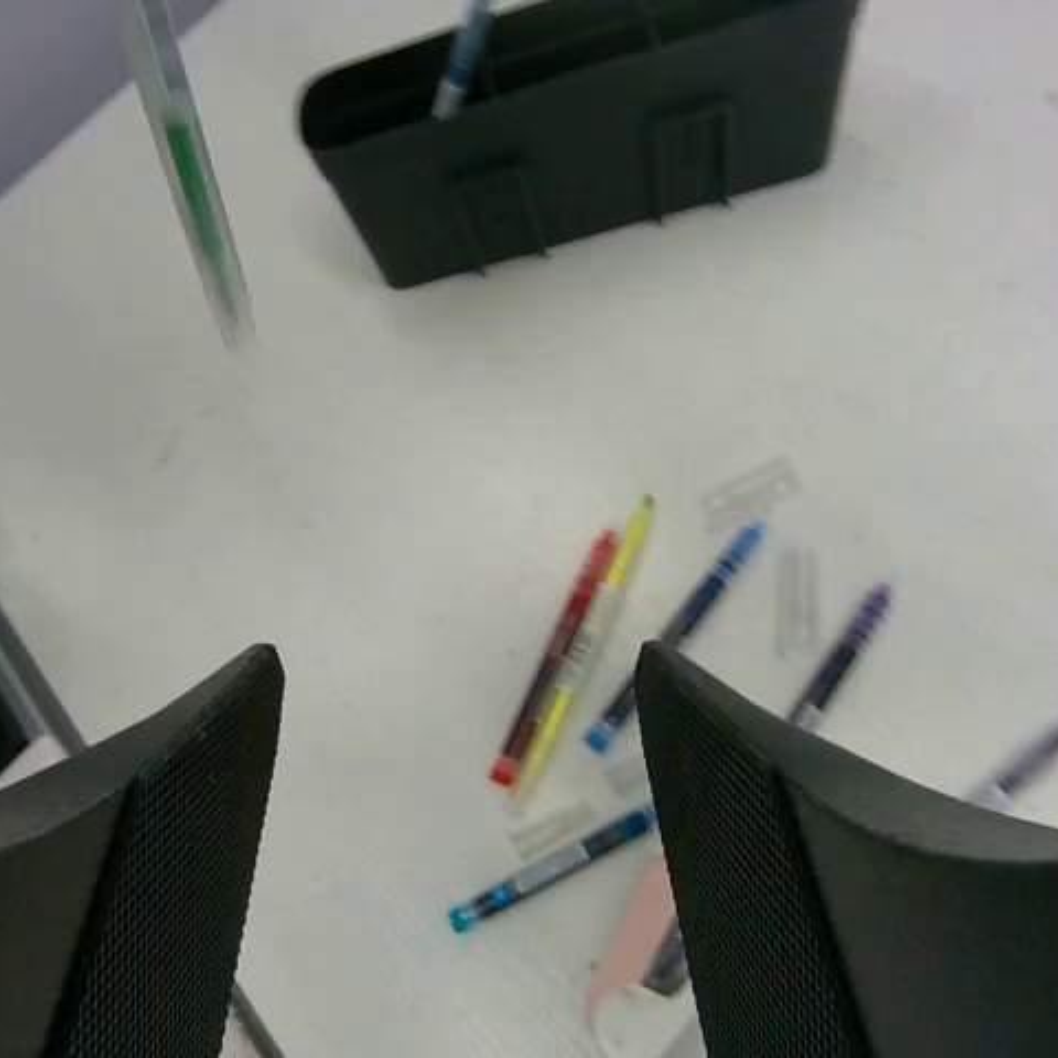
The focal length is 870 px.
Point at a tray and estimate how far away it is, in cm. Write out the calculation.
Position in the image: (627, 133)
Opposite edges: (329, 184), (848, 43)
Apparent size = sqrt((848 - 329)^2 + (184 - 43)^2) = 538 px
Actual size: about 22.5 cm
Distance = focal length * actual size / apparent size = 870 * 22.5 / 538 = 36.4 cm
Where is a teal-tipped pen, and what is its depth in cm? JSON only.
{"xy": [545, 869], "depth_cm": 33.2}
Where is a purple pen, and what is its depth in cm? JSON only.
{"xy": [843, 649], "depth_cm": 33.4}
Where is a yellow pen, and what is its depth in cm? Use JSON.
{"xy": [605, 613], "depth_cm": 36.5}
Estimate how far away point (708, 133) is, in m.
0.383
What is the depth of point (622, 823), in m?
0.331
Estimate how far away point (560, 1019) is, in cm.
31.7
